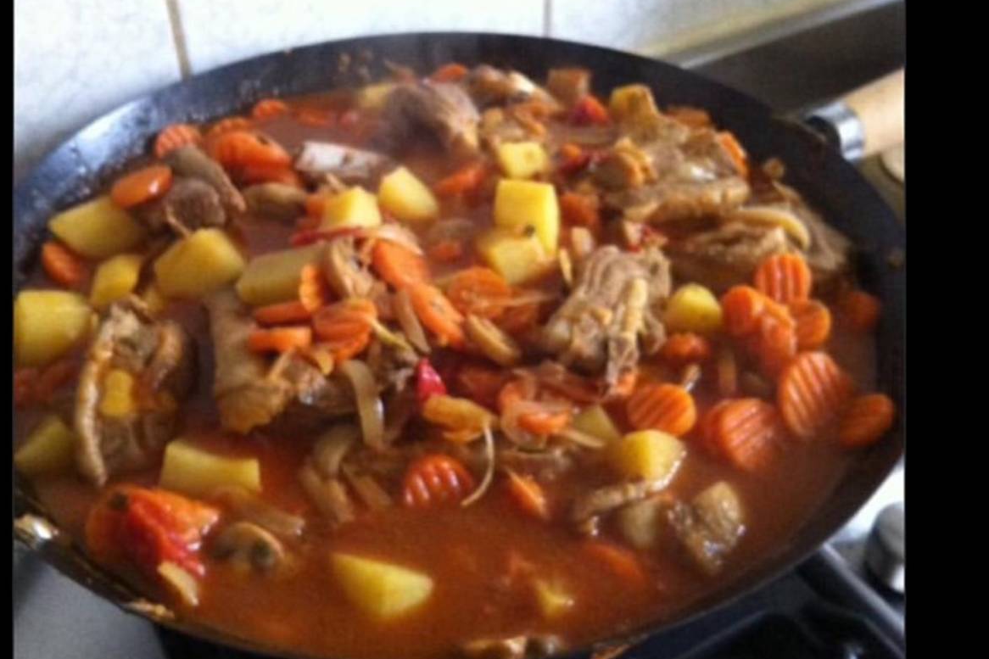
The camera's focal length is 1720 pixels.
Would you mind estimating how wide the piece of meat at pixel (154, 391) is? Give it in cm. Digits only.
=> 3.5
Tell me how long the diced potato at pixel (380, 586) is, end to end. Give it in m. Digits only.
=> 0.032
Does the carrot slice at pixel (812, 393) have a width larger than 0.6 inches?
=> yes
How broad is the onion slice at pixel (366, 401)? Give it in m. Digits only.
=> 0.009
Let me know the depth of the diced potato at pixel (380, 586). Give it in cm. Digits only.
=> 56.6
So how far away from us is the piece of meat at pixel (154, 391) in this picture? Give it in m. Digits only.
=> 0.617
